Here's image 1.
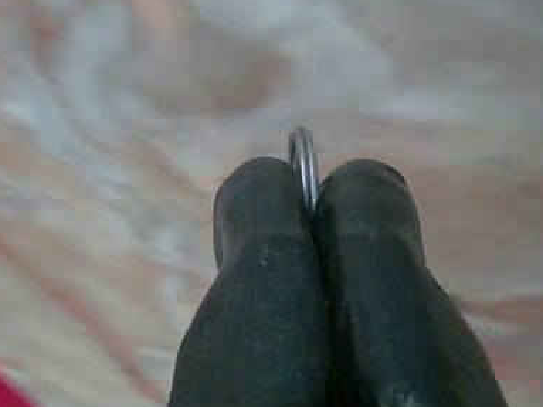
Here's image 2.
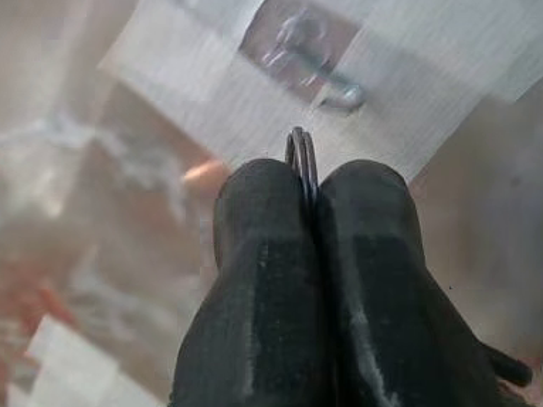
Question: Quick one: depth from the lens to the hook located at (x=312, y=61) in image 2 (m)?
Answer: 0.146

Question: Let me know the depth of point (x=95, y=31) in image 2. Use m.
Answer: 0.174

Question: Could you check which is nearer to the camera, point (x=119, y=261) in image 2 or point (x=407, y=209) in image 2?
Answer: point (x=407, y=209) in image 2

